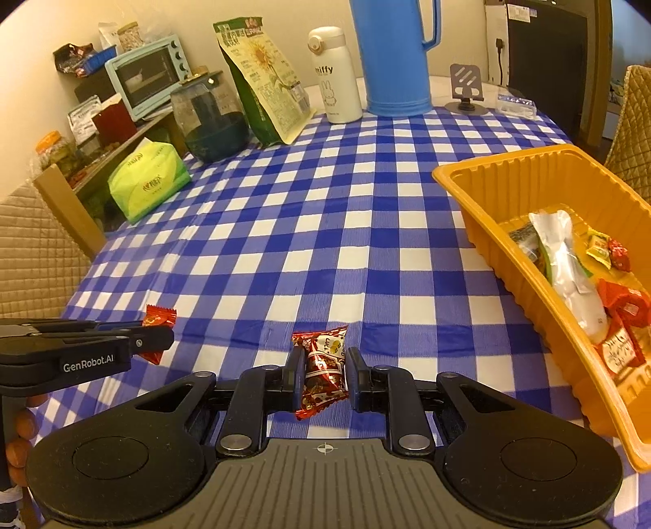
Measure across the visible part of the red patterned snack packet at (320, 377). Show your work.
True size ≈ 3.8 cm
Opposite edges: (319, 331), (322, 410)
Size in the image = √((322 − 319)² + (410 − 331)²) = 79 px
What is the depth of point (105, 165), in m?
0.729
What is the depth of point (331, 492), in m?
0.044
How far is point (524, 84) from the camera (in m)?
0.643
